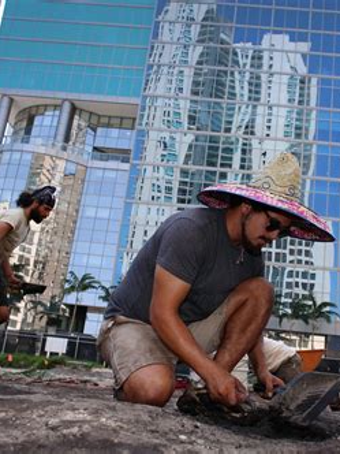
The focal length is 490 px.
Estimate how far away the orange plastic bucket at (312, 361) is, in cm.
530.9
